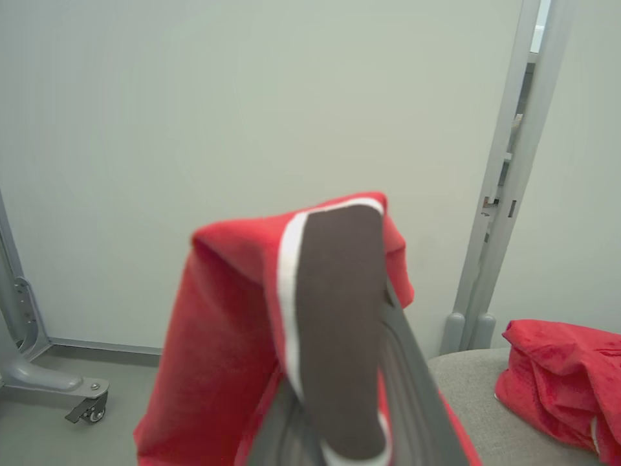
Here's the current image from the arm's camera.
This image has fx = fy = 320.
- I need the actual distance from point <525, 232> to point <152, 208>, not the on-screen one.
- The distance separating point <525, 232> and point <152, 208> is roughly 0.746 m.
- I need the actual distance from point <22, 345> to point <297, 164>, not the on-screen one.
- The distance separating point <22, 345> and point <297, 164> is roughly 0.749 m.
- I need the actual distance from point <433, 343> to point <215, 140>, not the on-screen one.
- The distance separating point <433, 343> and point <215, 140> is roughly 0.630 m.
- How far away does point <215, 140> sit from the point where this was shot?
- The picture puts point <215, 140> at a depth of 0.598 m.
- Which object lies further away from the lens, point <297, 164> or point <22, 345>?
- In terms of distance to the camera, between point <297, 164> and point <22, 345> the larger belongs to point <22, 345>.
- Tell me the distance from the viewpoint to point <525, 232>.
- Point <525, 232> is at a depth of 0.592 m.
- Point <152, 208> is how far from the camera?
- Point <152, 208> sits 0.660 m from the camera.
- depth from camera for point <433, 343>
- Along the camera's viewing axis, point <433, 343> is 0.703 m out.
